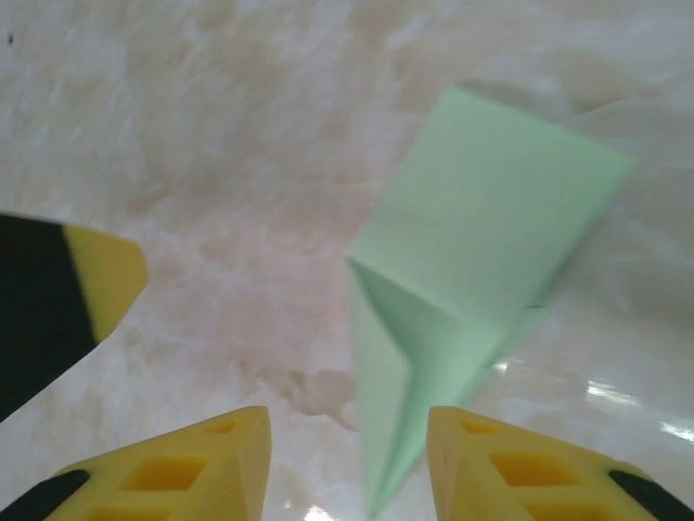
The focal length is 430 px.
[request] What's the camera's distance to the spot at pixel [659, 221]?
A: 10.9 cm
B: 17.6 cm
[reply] B: 17.6 cm
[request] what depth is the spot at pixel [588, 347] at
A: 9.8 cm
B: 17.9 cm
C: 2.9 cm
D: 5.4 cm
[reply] B: 17.9 cm
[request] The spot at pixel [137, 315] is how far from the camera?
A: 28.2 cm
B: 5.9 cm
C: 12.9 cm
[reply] A: 28.2 cm
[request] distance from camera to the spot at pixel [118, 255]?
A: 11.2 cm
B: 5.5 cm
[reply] A: 11.2 cm
